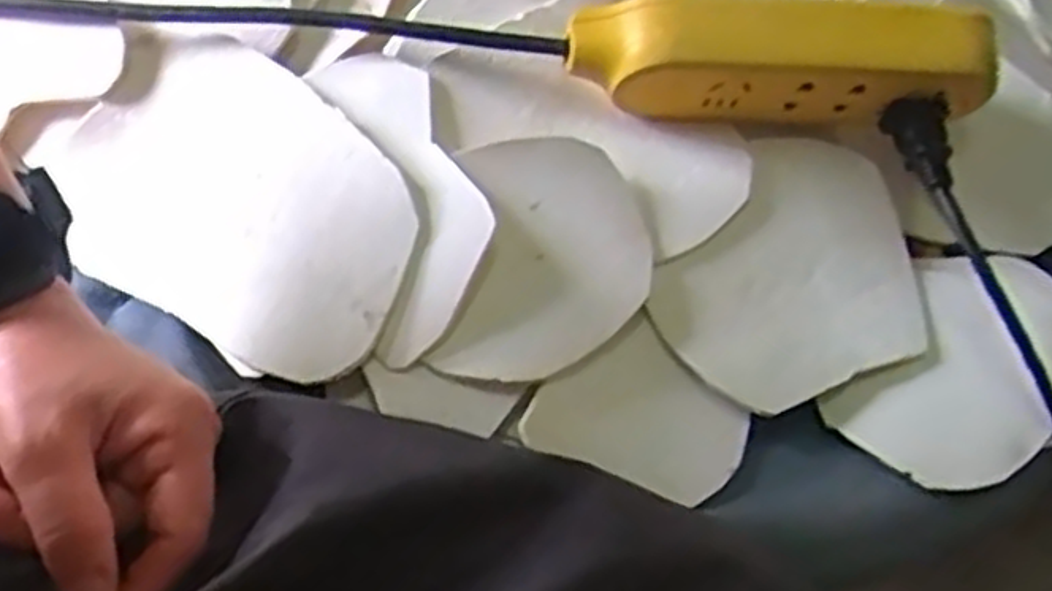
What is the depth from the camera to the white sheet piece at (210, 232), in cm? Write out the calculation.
Opposite edges: (83, 119), (394, 301)
Real span across the line of sight ≈ 14.8 cm
Apparent span = √((394 − 83)² + (301 − 119)²) = 360 px
Focal length ≈ 1030 px
Depth = focal length × real span / apparent span = 1030 × 14.8 / 360 = 42.3 cm
